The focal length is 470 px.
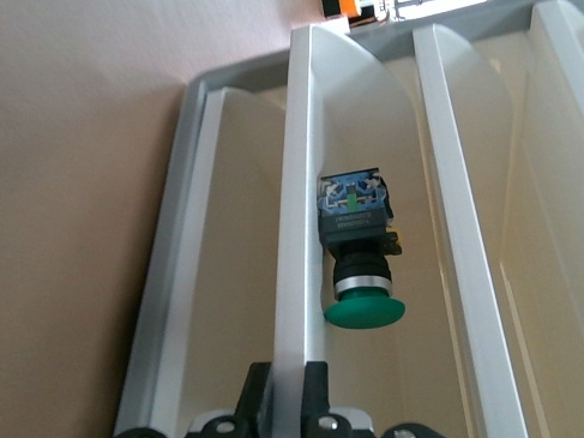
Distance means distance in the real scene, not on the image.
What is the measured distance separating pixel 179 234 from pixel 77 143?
6.5 centimetres

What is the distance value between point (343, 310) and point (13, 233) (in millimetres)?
130

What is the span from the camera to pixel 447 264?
19.0 cm

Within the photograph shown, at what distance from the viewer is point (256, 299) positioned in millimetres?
270

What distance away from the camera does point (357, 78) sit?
0.275m

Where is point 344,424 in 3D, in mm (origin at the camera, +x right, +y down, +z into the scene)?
(14, 52, 118)

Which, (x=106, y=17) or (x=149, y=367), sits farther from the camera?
(x=106, y=17)

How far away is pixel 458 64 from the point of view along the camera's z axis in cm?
27.2

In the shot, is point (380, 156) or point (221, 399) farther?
point (380, 156)

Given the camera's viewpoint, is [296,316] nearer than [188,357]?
Yes

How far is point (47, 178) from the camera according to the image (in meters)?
0.180

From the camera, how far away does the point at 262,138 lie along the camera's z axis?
30.5 centimetres

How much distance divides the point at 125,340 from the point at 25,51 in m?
0.124

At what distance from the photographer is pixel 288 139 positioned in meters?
0.225

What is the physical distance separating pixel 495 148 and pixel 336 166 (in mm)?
134

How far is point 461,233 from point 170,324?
0.132m

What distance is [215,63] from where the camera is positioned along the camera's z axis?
1.152 ft

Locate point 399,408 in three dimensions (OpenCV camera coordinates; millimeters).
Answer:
(72, 127, 307)

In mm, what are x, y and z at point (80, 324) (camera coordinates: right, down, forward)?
(-82, 41, 186)

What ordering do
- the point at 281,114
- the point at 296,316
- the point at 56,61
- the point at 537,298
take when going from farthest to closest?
the point at 537,298 → the point at 281,114 → the point at 56,61 → the point at 296,316

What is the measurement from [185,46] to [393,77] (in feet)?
0.448

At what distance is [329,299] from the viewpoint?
0.719ft

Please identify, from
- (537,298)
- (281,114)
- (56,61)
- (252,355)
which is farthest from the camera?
(537,298)
